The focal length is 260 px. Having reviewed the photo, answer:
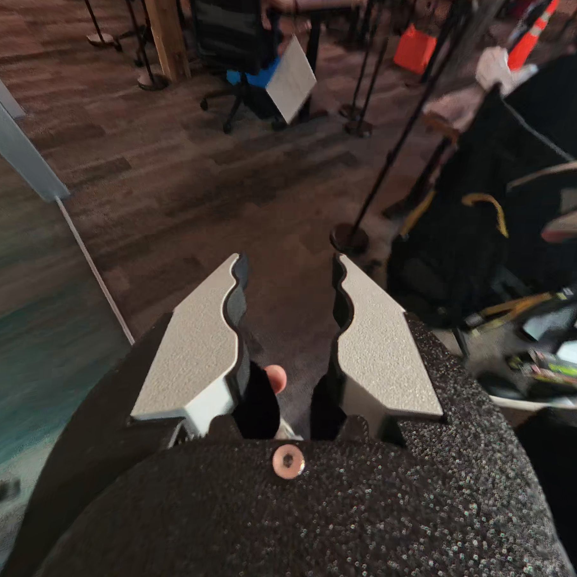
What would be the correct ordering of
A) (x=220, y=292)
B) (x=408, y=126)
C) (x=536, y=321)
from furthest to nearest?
(x=536, y=321), (x=408, y=126), (x=220, y=292)

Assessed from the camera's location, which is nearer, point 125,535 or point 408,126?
point 125,535

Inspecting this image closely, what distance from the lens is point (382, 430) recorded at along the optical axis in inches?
2.58

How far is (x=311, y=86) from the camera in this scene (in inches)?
66.82

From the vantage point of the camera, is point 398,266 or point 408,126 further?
point 408,126

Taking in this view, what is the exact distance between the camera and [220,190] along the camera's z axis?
1714 millimetres

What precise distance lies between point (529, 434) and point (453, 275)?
489 mm

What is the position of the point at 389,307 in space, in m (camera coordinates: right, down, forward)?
(0.038, 0.007, 0.095)

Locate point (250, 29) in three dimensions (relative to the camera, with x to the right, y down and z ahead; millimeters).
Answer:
(-239, -1603, 1557)

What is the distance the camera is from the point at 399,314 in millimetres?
93

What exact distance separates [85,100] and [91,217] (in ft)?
4.335

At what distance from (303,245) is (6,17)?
4086mm

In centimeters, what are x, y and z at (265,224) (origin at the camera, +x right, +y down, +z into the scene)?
(-14.9, -40.6, 160.8)

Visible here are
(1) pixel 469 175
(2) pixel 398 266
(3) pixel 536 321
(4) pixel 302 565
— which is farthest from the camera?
(3) pixel 536 321

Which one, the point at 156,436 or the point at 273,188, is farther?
the point at 273,188

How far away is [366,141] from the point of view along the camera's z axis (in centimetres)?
220.6

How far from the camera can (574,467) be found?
0.661 feet

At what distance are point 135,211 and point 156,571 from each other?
1832mm

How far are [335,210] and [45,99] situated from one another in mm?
2441

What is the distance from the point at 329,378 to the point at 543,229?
715 mm

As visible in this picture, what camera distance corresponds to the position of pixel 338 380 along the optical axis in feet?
0.236

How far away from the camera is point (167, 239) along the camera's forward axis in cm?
147.1

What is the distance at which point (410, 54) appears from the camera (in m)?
2.972
